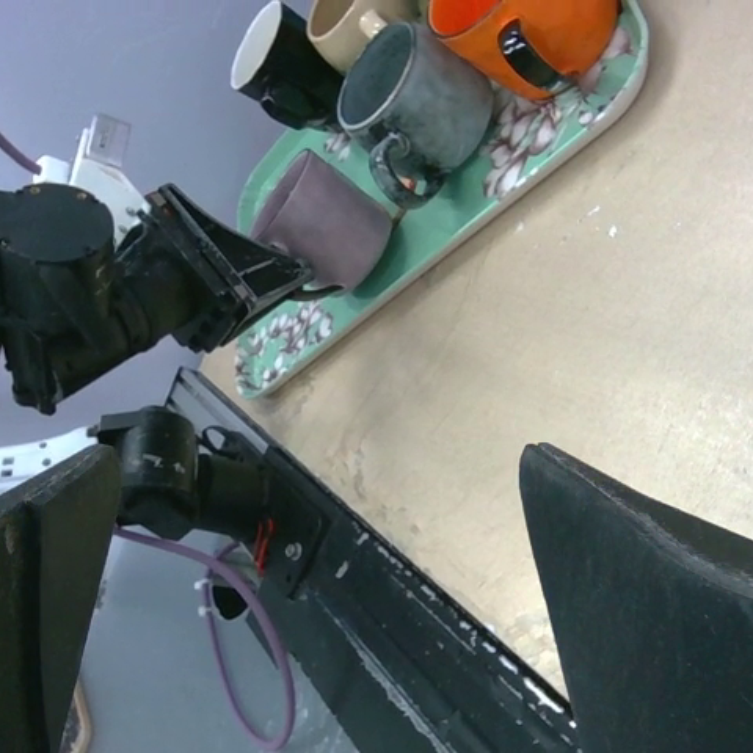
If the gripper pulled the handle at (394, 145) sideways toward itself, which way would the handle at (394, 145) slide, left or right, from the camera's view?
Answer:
Left.
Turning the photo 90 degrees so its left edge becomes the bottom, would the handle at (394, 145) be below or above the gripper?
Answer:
Above.
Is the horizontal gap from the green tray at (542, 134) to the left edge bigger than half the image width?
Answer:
Yes.
